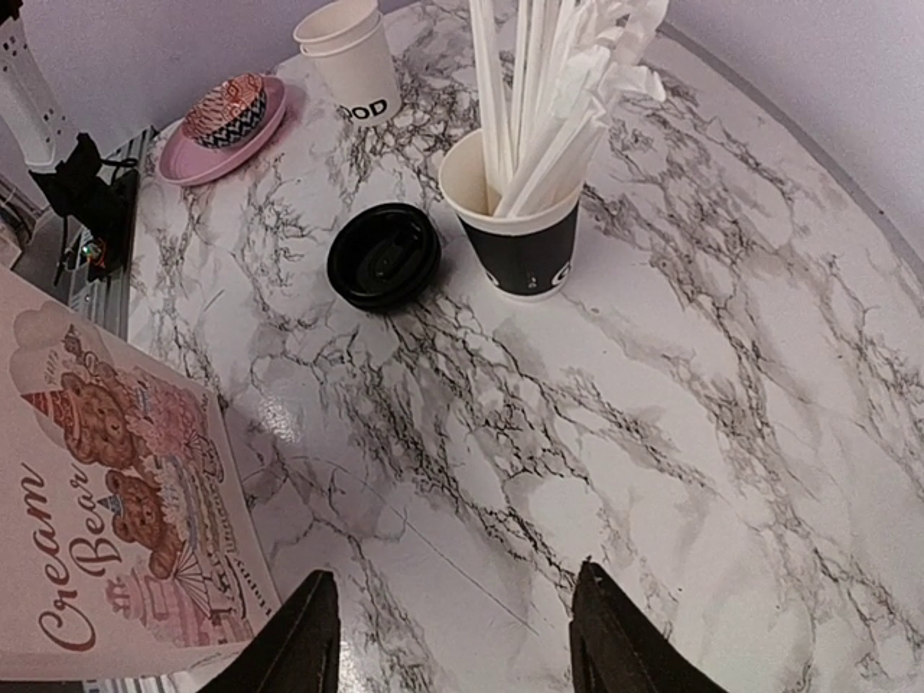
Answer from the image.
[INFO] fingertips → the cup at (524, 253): 9.3 in
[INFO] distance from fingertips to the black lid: 12.8 in
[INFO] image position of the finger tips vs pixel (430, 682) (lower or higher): higher
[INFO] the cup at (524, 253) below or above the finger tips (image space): above
